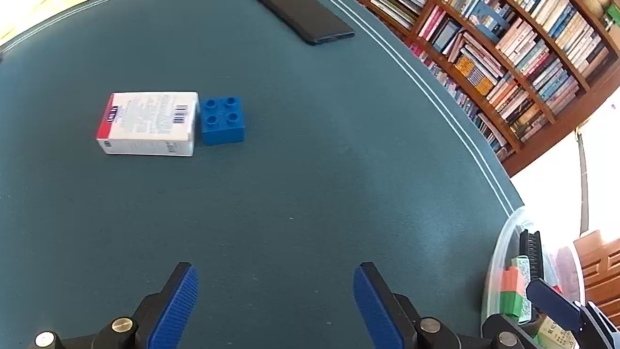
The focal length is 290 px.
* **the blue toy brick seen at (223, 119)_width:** 0.033 metres.
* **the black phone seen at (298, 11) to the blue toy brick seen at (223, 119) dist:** 0.217 metres.
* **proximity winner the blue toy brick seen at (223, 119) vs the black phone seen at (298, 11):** The blue toy brick.
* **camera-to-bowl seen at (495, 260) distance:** 0.185 metres.
